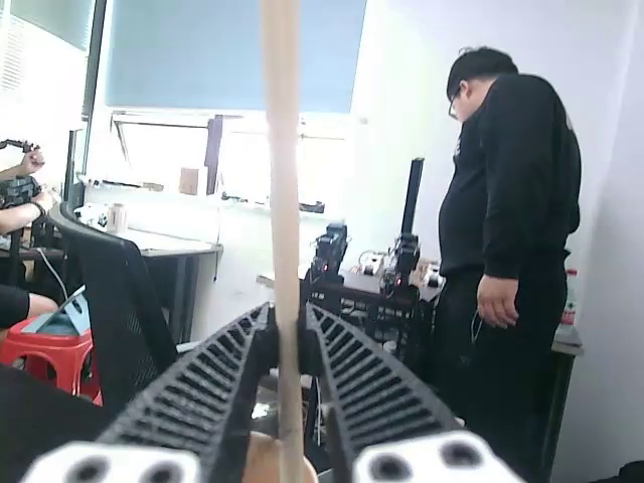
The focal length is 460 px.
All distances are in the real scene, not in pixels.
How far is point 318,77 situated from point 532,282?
122.8 cm

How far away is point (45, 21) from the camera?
208.1cm

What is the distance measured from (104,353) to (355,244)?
1.244m

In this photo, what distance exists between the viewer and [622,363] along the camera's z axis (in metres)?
1.254

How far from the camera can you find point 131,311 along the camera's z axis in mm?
501

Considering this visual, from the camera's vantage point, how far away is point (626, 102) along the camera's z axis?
138.7 cm

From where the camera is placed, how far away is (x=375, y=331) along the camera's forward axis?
1045 mm

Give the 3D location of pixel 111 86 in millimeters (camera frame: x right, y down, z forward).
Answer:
(-1013, -737, 2268)

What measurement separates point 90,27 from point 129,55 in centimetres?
27.1

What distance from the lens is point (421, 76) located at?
1679 millimetres

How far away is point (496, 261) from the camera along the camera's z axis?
839 millimetres

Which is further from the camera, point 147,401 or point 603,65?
point 603,65

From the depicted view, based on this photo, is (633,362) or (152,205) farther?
(152,205)

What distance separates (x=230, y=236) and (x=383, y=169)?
0.711 meters

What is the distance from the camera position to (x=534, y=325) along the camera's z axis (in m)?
0.925

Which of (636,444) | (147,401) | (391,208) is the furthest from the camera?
(391,208)

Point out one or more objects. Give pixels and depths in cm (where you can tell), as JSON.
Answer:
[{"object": "black office chair", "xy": [112, 296], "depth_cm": 54.2}, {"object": "bright window", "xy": [162, 162]}, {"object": "desk", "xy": [172, 243], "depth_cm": 190.3}]

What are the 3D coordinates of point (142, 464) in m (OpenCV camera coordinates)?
(-0.027, 0.035, 0.070)
